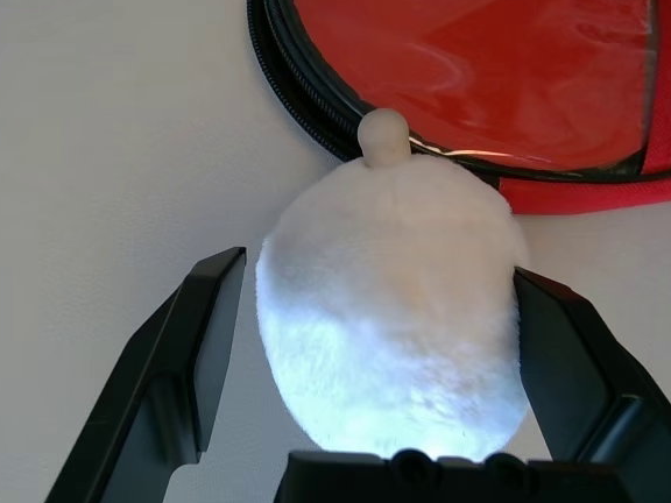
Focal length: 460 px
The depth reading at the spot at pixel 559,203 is 166 millimetres.
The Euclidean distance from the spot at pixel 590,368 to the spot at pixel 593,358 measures 2 millimetres.
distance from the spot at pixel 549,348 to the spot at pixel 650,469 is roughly 30 millimetres
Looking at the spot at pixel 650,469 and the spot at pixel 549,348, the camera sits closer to the spot at pixel 650,469.
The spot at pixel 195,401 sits 82 millimetres from the camera.
